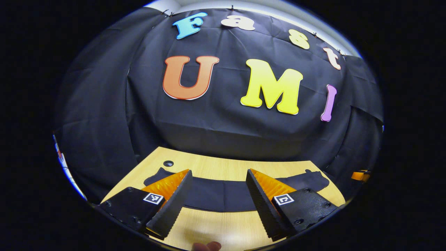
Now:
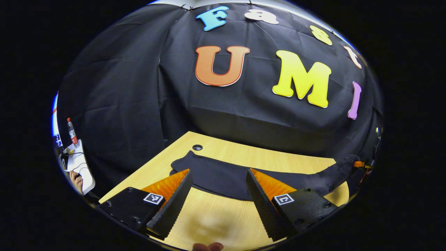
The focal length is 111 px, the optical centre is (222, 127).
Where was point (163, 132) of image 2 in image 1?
[134, 148]
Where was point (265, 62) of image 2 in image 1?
[234, 73]
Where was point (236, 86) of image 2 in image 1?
[204, 99]
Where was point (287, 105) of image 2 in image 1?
[256, 115]
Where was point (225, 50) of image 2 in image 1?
[195, 60]
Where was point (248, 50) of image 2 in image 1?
[217, 60]
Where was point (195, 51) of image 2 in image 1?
[164, 62]
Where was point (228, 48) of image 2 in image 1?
[198, 58]
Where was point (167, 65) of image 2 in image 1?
[136, 76]
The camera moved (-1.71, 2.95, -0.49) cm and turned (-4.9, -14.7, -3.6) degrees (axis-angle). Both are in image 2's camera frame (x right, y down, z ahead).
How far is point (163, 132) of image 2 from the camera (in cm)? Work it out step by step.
In image 1: (134, 148)
Lens distortion: too large to triangulate
Depth: about 75.4 cm
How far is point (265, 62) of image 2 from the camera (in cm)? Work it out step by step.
In image 1: (234, 73)
Lens distortion: too large to triangulate
Depth: about 44.7 cm
